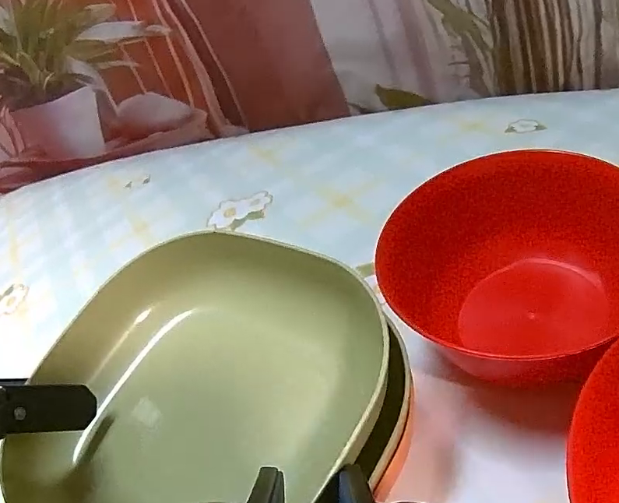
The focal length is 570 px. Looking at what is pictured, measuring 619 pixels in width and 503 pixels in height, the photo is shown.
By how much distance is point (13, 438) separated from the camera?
187 mm

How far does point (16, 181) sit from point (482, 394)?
711mm

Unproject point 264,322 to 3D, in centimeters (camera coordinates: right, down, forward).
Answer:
(-1.7, 2.6, 21.4)

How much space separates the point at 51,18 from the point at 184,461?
517 mm

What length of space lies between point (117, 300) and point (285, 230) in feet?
0.467

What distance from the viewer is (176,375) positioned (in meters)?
0.214

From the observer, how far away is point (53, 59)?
1.856ft

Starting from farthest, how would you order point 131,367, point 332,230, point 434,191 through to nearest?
point 332,230 > point 434,191 > point 131,367

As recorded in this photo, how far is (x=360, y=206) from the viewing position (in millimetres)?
344

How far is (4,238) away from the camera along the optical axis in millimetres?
510

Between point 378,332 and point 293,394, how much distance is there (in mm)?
39

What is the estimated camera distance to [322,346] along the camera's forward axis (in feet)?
0.649

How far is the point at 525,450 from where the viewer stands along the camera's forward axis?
0.197 meters

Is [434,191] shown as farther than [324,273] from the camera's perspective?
Yes

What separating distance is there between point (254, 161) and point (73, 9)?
10.91 inches

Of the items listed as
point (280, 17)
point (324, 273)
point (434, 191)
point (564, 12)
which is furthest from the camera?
point (280, 17)

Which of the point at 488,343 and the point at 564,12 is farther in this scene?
the point at 564,12

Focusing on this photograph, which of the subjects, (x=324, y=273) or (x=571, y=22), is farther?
(x=571, y=22)

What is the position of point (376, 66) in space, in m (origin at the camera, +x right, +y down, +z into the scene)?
(0.058, -0.163, 0.492)

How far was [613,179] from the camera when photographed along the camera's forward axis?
219mm

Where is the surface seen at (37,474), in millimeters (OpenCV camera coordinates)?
(-102, 80, 189)

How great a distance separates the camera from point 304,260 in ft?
0.658

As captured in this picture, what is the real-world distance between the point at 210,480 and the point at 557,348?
0.147 meters
